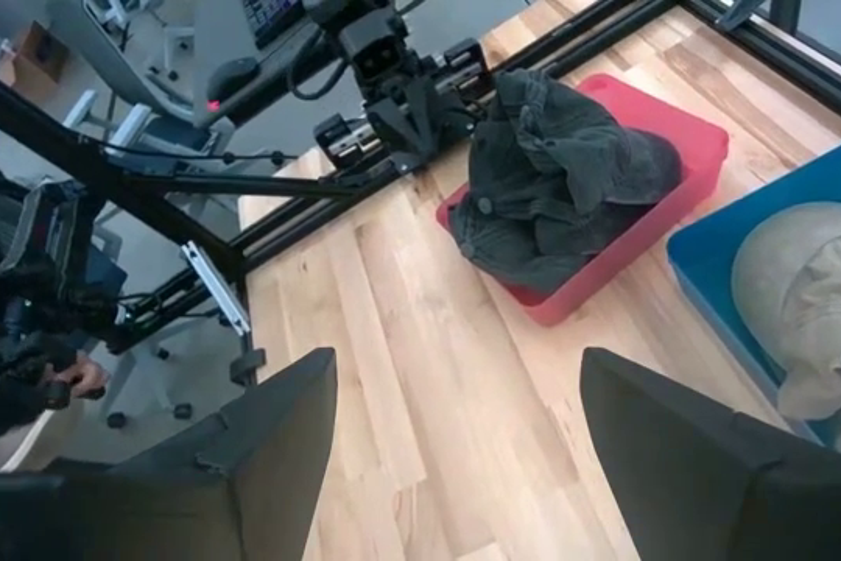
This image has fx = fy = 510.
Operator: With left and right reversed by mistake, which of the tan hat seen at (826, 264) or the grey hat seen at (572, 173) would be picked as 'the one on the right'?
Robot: the grey hat
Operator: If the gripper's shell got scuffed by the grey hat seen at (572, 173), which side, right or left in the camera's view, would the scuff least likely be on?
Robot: left
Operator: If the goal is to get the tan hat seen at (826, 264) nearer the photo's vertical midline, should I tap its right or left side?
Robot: right
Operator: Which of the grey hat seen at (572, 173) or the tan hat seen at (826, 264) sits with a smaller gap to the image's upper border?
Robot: the grey hat
